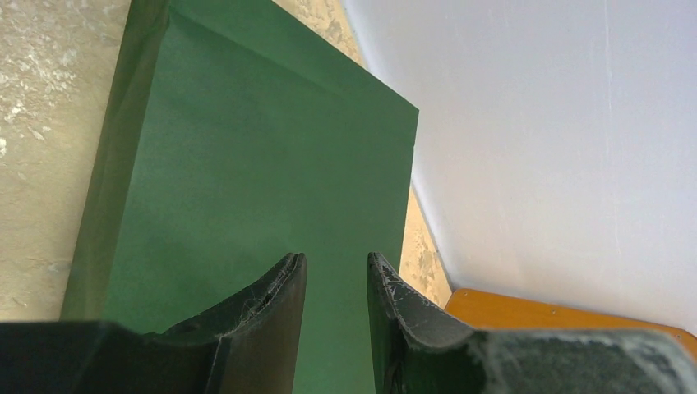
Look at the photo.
the green paper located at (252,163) depth along approach from fingertips (centimeters): 7.5
L/R of the green paper w.r.t. gripper: left
